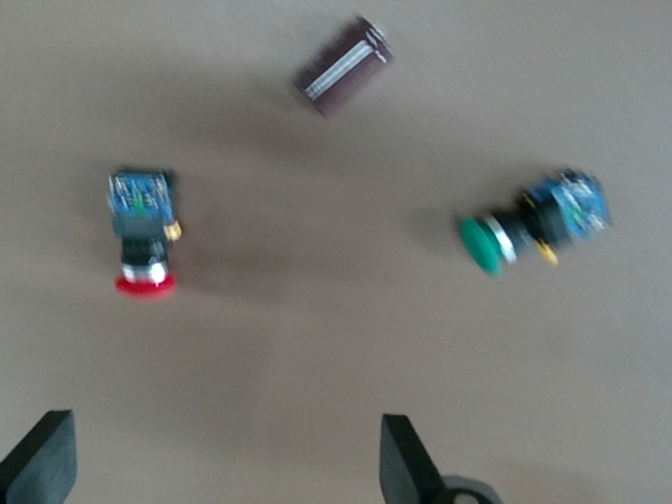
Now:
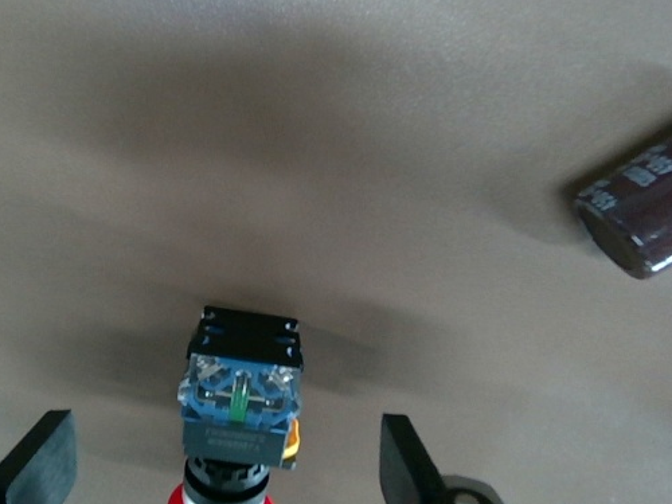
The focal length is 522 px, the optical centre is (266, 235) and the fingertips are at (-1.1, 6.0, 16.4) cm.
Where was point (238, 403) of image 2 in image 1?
[138, 204]
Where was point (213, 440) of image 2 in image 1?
[128, 225]
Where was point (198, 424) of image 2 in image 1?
[119, 217]
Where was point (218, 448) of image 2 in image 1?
[131, 229]
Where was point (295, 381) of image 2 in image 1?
[166, 190]
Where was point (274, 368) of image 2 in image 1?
[153, 181]
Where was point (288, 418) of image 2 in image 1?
[166, 210]
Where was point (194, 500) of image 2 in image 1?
[127, 268]
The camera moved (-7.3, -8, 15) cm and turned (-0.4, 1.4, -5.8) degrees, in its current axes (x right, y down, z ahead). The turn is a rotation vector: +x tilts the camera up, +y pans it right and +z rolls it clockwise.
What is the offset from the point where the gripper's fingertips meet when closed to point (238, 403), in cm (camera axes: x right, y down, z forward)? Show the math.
Same point in image 1: (138, 204)
Lens distortion: small
Without the rotation = (138, 204) rotated by (0.4, -1.4, 5.8) degrees = (128, 187)
Parallax in y = 187 − 403 = -216 px
Pixels from centre = 187 − 235 = -48 px
Depth = (focal length × move down − pixels from centre × move ahead) / parallax = (522 × (-8) − (-48) × 15) / (-216) = (-4176 − (-720)) / (-216) = -3456 / (-216) = 16.0 cm
Right of the camera = (x − centre x) × depth / focal length = (238 − 266) × 16.0 / 522 = -0.9 cm
Down from the camera = (y − centre y) × depth / focal length = (403 − 235) × 16.0 / 522 = 5.1 cm
Offset = (right, down, depth) − fingertips = (-0.9, 5.1, 16.0) − (-1.1, 6.0, 16.4) = (0.2, -0.9, -0.4) cm
If I closed now, would that point be between the fingertips? yes
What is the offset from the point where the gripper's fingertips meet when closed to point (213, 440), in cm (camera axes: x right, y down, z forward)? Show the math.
Same point in image 1: (128, 225)
Lens distortion: small
Without the rotation = (128, 225) rotated by (0.4, -1.4, 5.8) degrees = (116, 207)
Parallax in y = 207 − 440 = -233 px
Pixels from centre = 207 − 235 = -28 px
Depth = (focal length × move down − pixels from centre × move ahead) / parallax = (522 × (-8) − (-28) × 15) / (-233) = (-4176 − (-420)) / (-233) = -3756 / (-233) = 16.1 cm
Right of the camera = (x − centre x) × depth / focal length = (213 − 266) × 16.1 / 522 = -1.6 cm
Down from the camera = (y − centre y) × depth / focal length = (440 − 235) × 16.1 / 522 = 6.3 cm
Offset = (right, down, depth) − fingertips = (-1.6, 6.3, 16.1) − (-1.1, 6.0, 16.4) = (-0.5, 0.3, -0.3) cm
If I closed now, would that point be between the fingertips? yes
